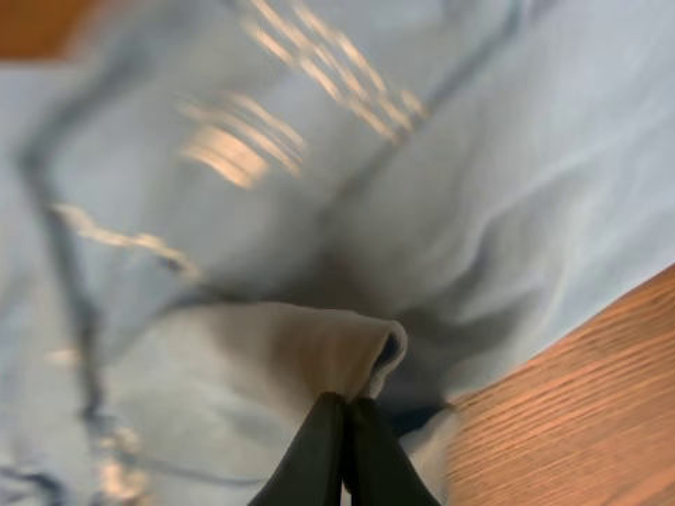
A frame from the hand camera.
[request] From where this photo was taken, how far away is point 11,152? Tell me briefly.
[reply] About 8.8 inches from the camera.
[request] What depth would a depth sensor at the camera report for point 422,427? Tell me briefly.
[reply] Estimated at 9.3 inches.
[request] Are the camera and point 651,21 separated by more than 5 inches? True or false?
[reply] True
